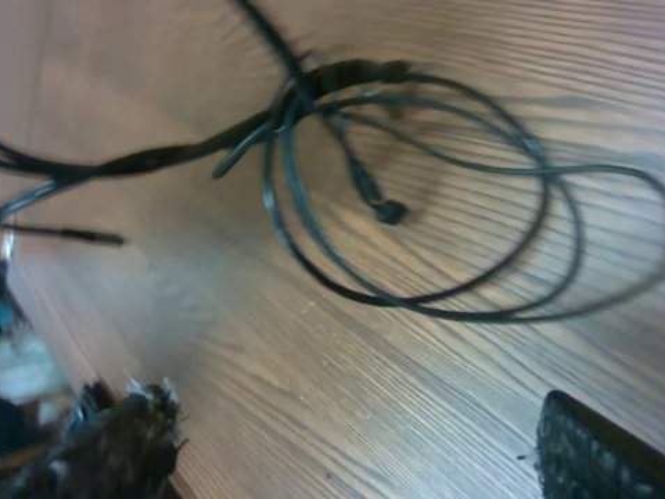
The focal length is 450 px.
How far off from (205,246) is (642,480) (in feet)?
1.462

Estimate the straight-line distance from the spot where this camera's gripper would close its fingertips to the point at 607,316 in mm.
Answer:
198

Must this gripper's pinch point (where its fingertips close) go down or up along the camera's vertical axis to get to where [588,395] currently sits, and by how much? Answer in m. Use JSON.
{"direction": "down", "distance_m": 0.046}

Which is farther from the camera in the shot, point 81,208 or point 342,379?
point 81,208

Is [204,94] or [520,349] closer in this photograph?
[520,349]

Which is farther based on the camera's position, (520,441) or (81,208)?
(81,208)

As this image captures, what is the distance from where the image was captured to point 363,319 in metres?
0.338

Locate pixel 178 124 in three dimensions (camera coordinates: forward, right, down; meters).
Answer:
(0.505, -0.169, -0.138)

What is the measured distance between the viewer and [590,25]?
0.780ft

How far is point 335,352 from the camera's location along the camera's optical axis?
35.6cm

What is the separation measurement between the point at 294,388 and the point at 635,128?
30.9cm

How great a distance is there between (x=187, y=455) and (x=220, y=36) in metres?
0.436

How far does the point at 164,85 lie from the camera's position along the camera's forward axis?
525mm

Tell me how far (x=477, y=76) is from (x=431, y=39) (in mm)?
47

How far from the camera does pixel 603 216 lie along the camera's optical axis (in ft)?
0.765

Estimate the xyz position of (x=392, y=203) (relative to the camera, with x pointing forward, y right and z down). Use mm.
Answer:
(319, 44, -33)

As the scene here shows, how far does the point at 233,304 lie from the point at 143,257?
0.178 meters

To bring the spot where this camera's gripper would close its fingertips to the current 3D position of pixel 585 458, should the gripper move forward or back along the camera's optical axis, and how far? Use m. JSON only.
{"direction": "back", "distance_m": 0.021}

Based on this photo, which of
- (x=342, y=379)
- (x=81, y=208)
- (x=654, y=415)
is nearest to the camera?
(x=654, y=415)

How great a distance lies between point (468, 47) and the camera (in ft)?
0.932

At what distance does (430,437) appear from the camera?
0.990 feet

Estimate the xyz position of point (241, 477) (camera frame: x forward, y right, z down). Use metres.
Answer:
(0.431, -0.085, 0.216)

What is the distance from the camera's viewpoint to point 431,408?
0.988 ft

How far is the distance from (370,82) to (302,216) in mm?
120

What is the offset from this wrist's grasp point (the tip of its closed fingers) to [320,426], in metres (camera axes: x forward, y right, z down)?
(0.272, -0.015, 0.109)

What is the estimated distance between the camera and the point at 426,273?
0.997 ft

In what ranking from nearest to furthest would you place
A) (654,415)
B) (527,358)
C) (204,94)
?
(654,415) → (527,358) → (204,94)
